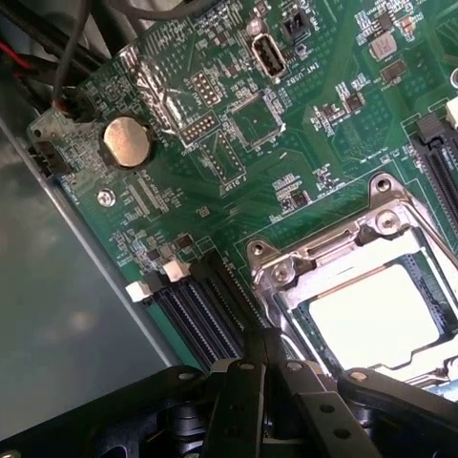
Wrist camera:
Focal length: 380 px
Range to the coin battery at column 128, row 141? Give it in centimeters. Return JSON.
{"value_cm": 15.0}
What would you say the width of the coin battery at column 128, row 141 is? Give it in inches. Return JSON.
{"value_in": 0.7}
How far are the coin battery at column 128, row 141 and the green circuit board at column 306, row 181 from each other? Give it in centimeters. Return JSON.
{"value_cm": 7.3}
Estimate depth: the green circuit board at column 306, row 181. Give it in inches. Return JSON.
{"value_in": 5.8}
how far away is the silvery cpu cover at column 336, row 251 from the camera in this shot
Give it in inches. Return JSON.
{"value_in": 5.8}
